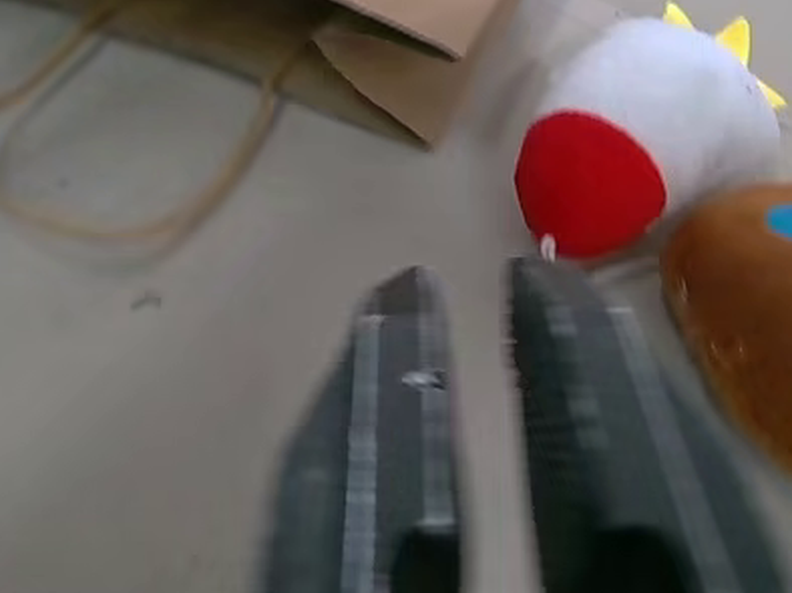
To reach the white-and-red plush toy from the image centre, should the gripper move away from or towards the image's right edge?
towards
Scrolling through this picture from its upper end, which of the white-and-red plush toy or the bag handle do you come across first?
the white-and-red plush toy
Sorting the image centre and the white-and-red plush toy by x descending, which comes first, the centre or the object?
the object
